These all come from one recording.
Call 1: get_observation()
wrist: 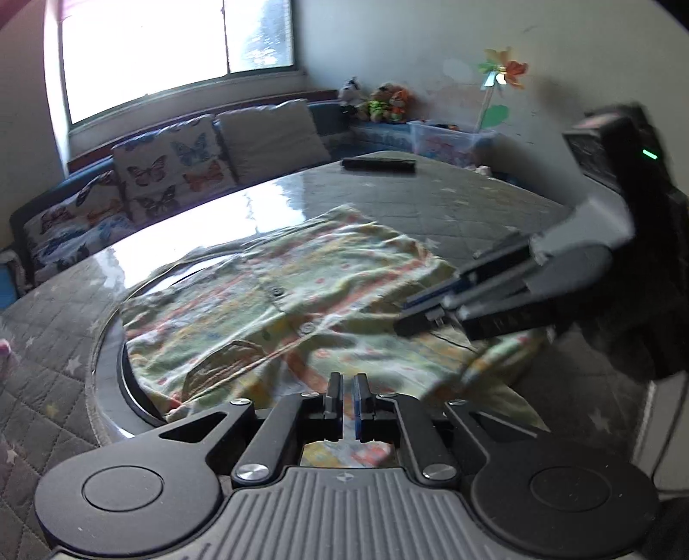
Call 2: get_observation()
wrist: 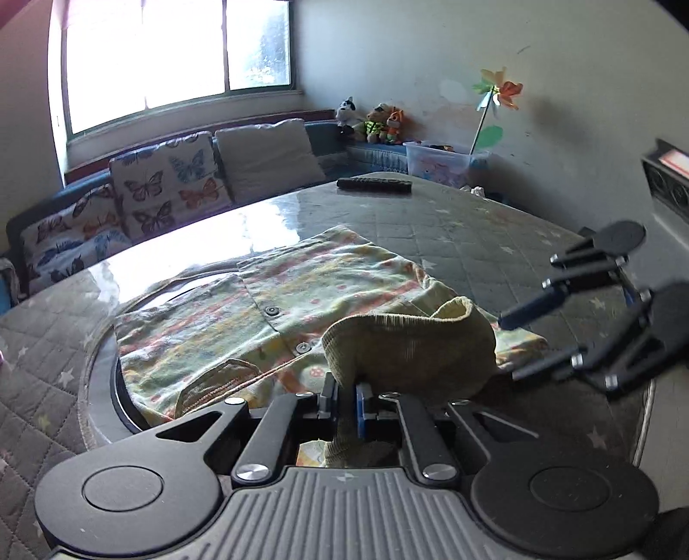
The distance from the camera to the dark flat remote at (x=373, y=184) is 0.66 meters.
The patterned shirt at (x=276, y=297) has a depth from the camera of 0.34 meters.
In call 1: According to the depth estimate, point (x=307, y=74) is 2.38 meters from the camera.
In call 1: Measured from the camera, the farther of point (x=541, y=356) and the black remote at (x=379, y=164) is the black remote at (x=379, y=164).
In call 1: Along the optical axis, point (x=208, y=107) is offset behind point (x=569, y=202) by 0.70 meters.
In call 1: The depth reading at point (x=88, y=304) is 0.33 meters.
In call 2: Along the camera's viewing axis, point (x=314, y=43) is 2.11 meters out.
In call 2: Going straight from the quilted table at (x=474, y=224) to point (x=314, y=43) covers 2.73 meters.
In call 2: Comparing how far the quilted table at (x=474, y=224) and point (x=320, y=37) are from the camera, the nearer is the quilted table at (x=474, y=224).
